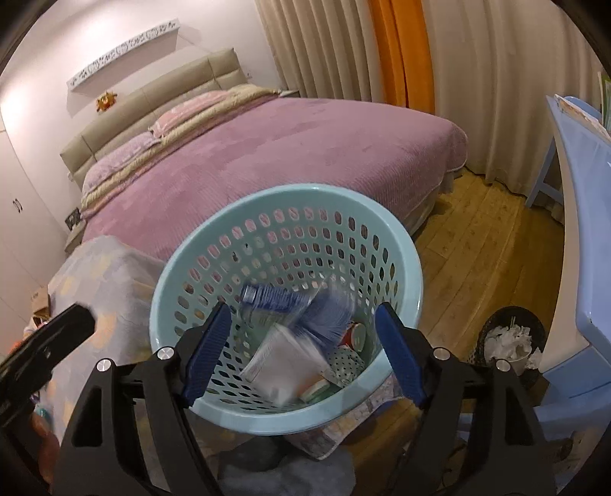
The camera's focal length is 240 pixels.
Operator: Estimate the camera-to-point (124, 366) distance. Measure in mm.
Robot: 62
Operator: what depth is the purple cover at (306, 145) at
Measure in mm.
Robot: 769
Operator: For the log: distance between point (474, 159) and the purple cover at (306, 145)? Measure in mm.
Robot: 1240
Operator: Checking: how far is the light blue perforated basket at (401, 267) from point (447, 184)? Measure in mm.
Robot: 1015
